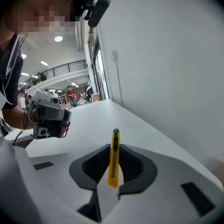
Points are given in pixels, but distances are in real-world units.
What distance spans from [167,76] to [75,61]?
6126 millimetres

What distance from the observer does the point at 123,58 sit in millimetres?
485

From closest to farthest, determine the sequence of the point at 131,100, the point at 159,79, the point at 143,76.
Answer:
1. the point at 159,79
2. the point at 143,76
3. the point at 131,100

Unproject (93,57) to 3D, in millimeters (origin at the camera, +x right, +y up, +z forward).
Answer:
(-853, 2525, 2472)

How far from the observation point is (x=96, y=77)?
3183 millimetres

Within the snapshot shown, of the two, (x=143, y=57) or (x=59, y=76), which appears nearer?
(x=143, y=57)

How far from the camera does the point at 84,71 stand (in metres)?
4.348

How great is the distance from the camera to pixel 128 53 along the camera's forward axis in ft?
1.330

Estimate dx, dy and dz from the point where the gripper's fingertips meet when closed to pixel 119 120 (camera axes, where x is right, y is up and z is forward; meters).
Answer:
(0.051, 0.001, 0.299)

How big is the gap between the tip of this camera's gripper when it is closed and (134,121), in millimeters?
289

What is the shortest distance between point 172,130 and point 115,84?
740mm

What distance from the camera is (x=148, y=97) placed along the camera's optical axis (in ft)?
1.278

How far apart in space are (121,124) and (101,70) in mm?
2562

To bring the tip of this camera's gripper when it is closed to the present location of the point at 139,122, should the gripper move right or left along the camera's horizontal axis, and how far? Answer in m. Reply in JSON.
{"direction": "right", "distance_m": 0.152}

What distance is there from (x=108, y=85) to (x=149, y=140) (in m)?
0.990

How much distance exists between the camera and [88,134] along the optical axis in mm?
333

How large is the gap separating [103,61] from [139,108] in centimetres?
90.0

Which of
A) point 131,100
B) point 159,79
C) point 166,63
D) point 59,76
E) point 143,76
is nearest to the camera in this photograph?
point 166,63

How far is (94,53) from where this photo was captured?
85.74 inches

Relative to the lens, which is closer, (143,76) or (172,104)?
(172,104)

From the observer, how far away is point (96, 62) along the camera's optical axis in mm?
2409

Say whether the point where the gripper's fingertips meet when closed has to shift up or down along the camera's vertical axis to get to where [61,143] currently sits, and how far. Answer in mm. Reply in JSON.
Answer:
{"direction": "down", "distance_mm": 118}

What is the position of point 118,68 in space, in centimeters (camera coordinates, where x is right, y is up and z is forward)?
(6.5, 46.8, 62.4)

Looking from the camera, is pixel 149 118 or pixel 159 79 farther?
pixel 149 118

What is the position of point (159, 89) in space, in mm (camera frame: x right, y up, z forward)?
(256, 120, 296)

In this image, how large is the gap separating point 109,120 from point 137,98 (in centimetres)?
28.1

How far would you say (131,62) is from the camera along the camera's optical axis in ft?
1.400
